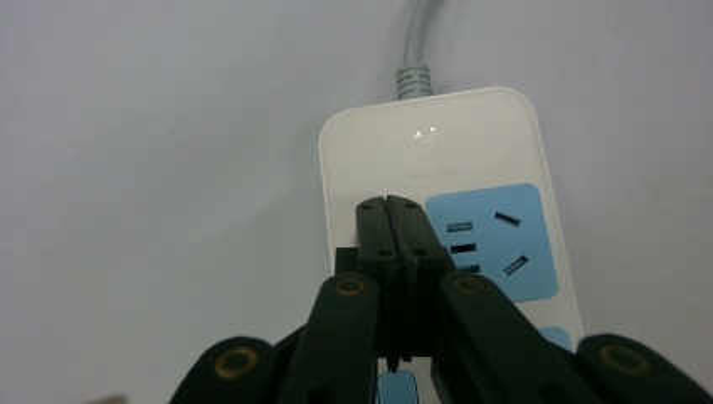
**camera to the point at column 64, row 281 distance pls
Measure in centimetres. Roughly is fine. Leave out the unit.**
15

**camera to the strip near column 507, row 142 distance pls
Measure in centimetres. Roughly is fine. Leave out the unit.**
11

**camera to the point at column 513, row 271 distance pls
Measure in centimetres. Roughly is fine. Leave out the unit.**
11

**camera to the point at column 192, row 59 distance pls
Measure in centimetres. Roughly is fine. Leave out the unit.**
16

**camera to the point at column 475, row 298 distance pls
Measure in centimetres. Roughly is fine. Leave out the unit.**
7

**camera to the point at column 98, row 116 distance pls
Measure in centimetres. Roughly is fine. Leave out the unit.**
16

